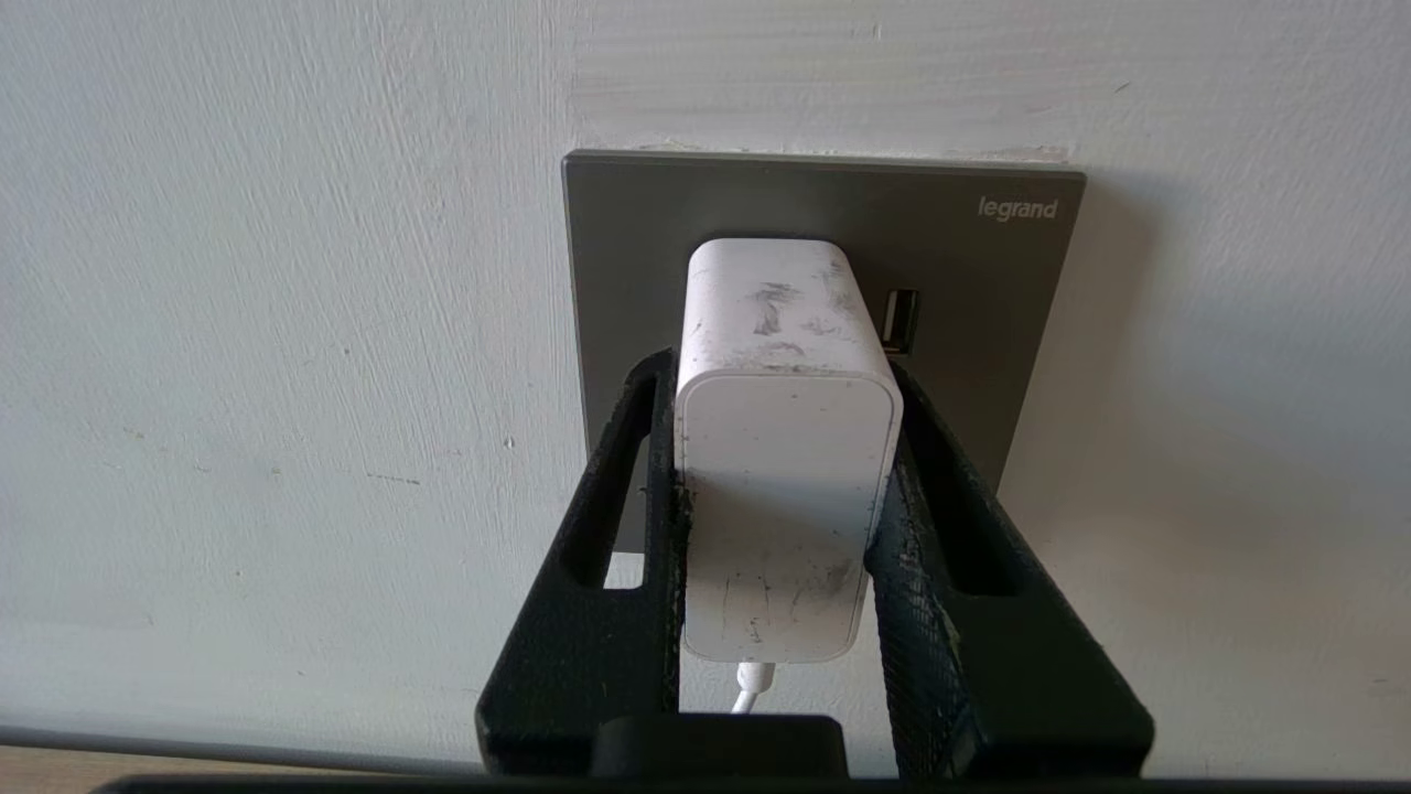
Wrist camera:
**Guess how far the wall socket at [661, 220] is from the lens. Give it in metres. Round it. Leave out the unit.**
0.13

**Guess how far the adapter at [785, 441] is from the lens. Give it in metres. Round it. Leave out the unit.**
0.10

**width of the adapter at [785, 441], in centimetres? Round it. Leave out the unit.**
3

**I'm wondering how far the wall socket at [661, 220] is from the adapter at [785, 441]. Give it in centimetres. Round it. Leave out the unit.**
5

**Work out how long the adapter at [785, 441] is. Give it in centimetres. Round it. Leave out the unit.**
7

